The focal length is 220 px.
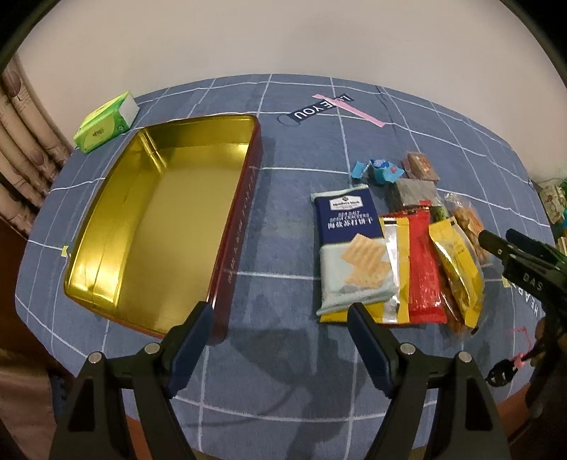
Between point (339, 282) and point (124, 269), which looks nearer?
point (339, 282)

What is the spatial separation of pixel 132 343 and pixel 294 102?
0.40 meters

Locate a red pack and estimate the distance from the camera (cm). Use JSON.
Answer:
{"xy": [424, 269], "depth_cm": 15.6}

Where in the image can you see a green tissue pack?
[106, 122]

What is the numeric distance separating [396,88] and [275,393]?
0.57 metres

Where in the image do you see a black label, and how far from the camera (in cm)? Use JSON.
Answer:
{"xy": [319, 108], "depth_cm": 29.4}

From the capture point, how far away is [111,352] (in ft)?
0.50

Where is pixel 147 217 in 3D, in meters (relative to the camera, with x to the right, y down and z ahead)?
(-0.153, -0.031, 0.217)

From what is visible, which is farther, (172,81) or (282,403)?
(172,81)

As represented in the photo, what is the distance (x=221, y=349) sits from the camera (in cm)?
16.1

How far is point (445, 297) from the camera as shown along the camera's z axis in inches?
5.87

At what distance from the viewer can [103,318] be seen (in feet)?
0.55

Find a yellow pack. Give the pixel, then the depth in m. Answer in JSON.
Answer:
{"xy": [457, 269], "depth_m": 0.137}

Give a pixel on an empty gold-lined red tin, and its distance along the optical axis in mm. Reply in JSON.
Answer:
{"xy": [159, 219], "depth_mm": 215}

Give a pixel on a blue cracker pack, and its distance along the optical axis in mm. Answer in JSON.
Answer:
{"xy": [351, 251], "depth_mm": 159}

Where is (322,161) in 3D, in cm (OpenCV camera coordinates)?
(5.1, -9.8, 24.2)

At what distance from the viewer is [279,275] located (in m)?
0.19

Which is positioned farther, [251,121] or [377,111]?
[377,111]

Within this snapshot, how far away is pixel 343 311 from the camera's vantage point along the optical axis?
0.491 ft

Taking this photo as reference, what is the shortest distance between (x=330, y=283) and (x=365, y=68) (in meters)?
0.45

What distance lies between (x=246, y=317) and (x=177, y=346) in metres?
0.10

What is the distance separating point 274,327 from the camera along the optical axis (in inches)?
6.63

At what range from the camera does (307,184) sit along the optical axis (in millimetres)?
228
